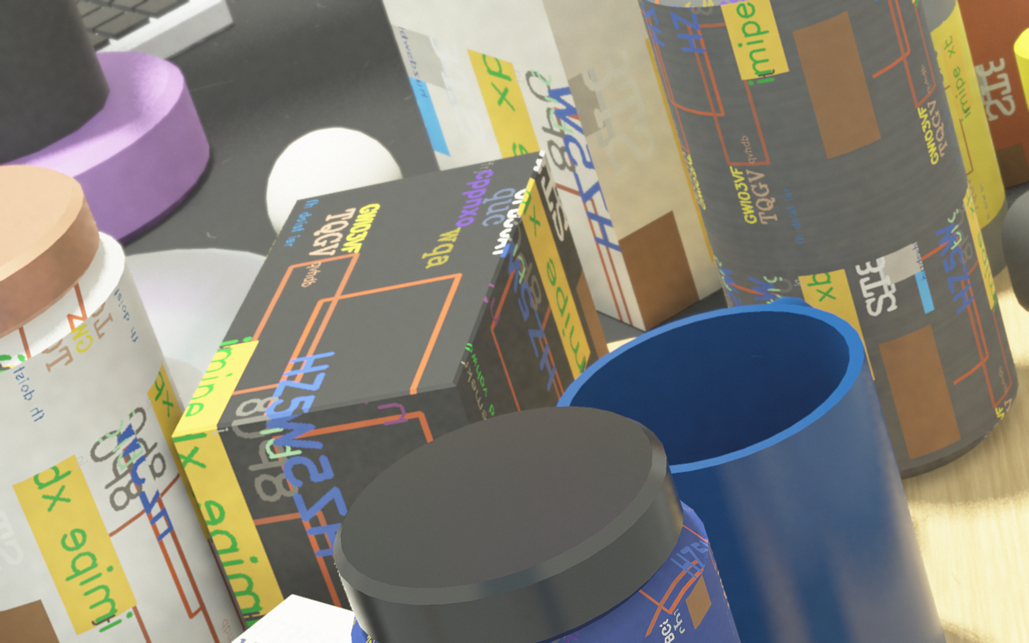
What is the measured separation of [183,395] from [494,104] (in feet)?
0.412

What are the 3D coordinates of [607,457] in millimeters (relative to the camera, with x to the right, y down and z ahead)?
(16, 24, 520)

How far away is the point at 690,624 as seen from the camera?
511 mm

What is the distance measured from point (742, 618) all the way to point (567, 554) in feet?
0.361

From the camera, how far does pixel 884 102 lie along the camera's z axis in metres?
0.664

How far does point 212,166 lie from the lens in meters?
1.030

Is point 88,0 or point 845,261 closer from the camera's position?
point 845,261

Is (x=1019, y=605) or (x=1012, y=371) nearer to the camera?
(x=1019, y=605)

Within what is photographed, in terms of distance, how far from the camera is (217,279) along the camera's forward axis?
89.7 cm

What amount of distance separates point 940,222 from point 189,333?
0.286 meters

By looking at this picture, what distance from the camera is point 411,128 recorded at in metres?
1.006

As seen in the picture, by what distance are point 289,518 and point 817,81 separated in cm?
15.8

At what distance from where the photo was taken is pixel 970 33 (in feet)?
2.658

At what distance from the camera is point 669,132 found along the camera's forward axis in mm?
806

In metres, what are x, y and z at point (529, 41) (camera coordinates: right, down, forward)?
(0.004, -0.075, 0.793)

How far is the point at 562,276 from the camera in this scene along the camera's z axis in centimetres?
75.8

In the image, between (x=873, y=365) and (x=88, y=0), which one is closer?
(x=873, y=365)
